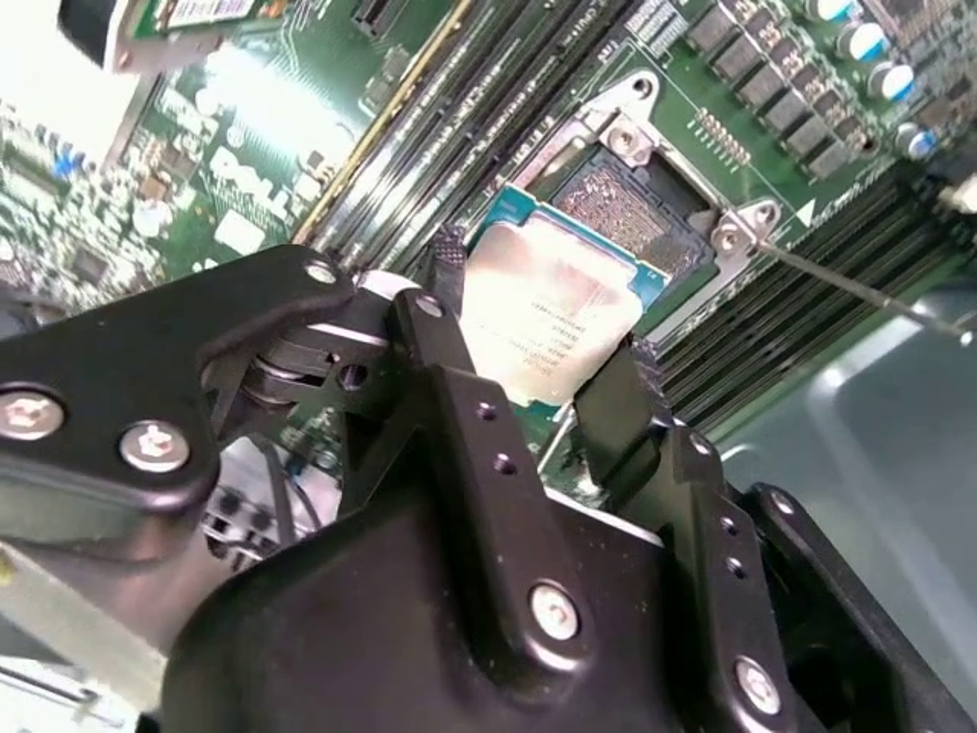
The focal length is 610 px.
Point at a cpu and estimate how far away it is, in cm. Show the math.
Location: (568, 290)
Endpoints: (466, 260), (611, 351)
Size in pixels = sqrt((611 - 466)^2 + (351 - 260)^2) = 171 px
Actual size: about 4.2 cm
Depth = focal length * actual size / size in pixels = 610 * 4.2 / 171 = 15.0 cm
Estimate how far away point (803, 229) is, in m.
0.189
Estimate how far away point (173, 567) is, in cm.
6.2
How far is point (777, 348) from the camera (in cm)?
21.1
